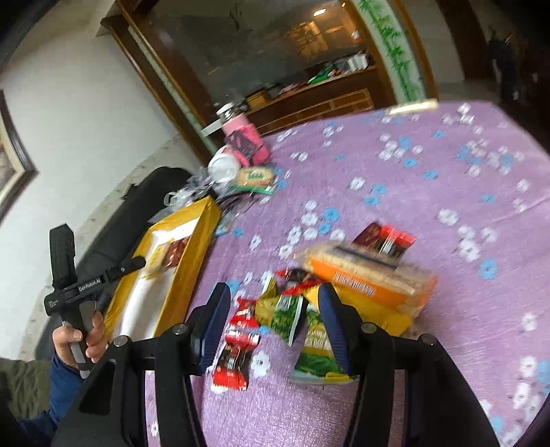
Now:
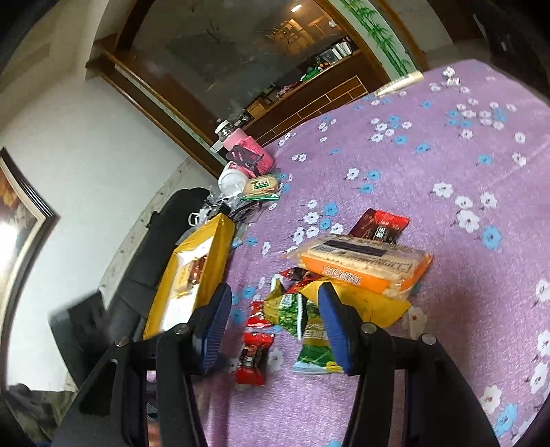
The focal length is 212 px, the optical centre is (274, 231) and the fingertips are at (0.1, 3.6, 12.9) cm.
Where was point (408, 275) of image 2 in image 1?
[422, 293]
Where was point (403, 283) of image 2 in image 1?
[418, 300]
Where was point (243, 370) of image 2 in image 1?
[222, 372]
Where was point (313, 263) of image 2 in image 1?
[322, 268]
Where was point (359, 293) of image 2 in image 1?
[368, 304]
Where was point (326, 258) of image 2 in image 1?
[339, 265]
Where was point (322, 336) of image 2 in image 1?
[323, 345]
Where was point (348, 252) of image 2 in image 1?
[361, 262]
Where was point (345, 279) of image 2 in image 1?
[358, 289]
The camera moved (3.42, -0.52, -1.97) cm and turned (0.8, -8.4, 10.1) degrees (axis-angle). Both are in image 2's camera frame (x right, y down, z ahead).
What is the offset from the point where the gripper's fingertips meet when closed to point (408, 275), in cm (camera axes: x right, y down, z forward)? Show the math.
In image 1: (422, 293)
Lens distortion: too large to triangulate
Depth ≈ 11.7 cm
Right of the camera ≈ 8.9 cm
Down from the camera ≈ 2.9 cm
Offset = (right, down, depth) - fingertips = (8.9, 2.9, 11.7) - (0.1, 3.6, 12.9) = (8.8, -0.7, -1.2) cm
Between the fingers? no
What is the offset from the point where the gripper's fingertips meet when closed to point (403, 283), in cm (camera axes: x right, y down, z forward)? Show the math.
In image 1: (418, 300)
Lens distortion: too large to triangulate
Depth ≈ 11.6 cm
Right of the camera ≈ 8.4 cm
Down from the camera ≈ 3.4 cm
Offset = (right, down, depth) - fingertips = (8.4, 3.4, 11.6) - (0.1, 3.6, 12.9) = (8.3, -0.2, -1.3) cm
Between the fingers? no
